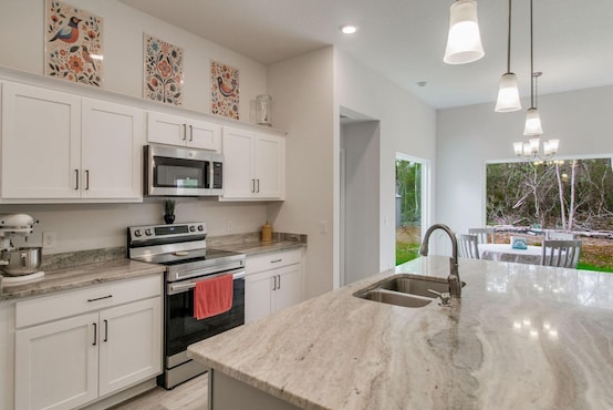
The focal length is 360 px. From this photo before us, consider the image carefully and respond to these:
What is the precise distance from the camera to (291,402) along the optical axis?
2.96 feet

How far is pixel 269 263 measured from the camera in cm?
354

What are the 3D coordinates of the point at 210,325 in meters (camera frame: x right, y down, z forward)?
(-0.77, 0.97, 2.89)

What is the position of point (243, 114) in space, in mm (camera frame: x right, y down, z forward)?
(-705, -1015, 4108)

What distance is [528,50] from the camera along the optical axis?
3.83m

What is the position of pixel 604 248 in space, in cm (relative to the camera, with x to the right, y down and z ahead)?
(439, 65, 521)

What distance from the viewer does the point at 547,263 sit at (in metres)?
4.02

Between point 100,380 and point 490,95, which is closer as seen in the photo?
point 100,380

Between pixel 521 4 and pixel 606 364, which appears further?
pixel 521 4

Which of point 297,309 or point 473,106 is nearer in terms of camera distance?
point 297,309

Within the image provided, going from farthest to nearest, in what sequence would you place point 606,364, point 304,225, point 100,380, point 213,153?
point 304,225 > point 213,153 > point 100,380 > point 606,364

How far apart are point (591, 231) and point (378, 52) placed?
13.9 ft

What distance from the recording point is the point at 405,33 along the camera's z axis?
3474 millimetres

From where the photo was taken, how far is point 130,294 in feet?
7.97

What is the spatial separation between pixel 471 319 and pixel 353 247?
3468 mm

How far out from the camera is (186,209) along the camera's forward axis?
11.3 ft

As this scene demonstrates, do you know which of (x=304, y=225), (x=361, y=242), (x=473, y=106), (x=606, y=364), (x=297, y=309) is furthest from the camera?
(x=473, y=106)

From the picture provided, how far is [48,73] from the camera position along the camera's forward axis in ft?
8.52

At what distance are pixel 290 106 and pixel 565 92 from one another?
417 cm

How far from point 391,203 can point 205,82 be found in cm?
281

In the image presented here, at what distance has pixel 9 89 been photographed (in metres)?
2.15

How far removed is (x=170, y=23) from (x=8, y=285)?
2521 mm

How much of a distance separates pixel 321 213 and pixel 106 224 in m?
1.99
